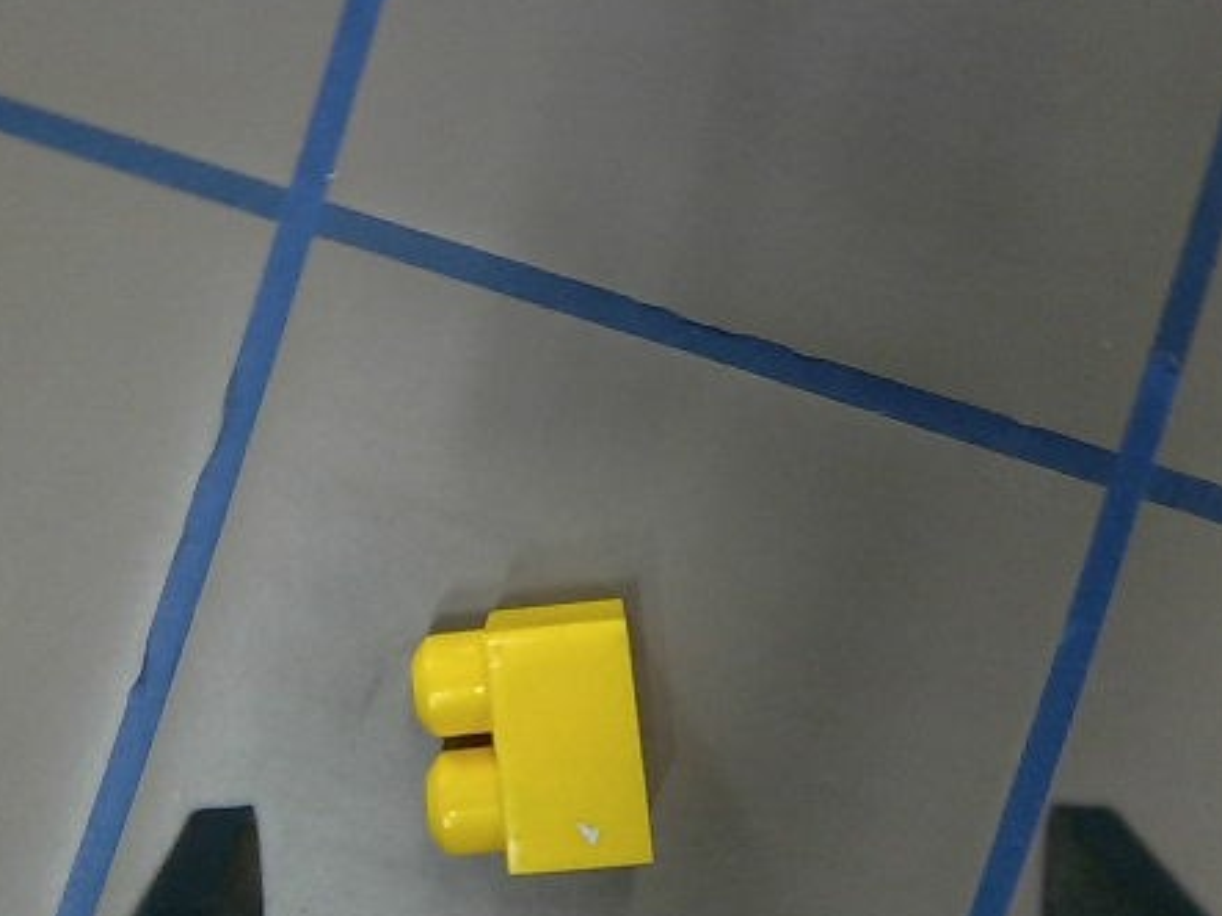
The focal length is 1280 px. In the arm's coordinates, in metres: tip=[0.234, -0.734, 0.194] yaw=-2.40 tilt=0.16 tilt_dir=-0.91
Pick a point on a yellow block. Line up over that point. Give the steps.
Yellow block: at (542, 738)
Where the gripper would land: (609, 620)
Error right in the picture: about -0.018 m
Error up in the picture: about -0.030 m
Picture right, in the arm's axes = (cos(yaw), sin(yaw)) = (cos(-2.40), sin(-2.40)) = (-0.737, -0.675)
Picture up, in the arm's axes = (-sin(yaw), cos(yaw)) = (0.675, -0.737)
Move = error right * picture right + error up * picture up = -0.018 * (-0.737, -0.675) + (-0.030) * (0.675, -0.737) = (-0.007, 0.034) m
Goal = tip + move = (0.234, -0.734) + (-0.007, 0.034) = (0.227, -0.700) m
Length of the move = sqrt((-0.007)^2 + 0.034^2) = 0.035 m
Lined up already (within 0.02 m)? 0.035 >= 0.02, so no
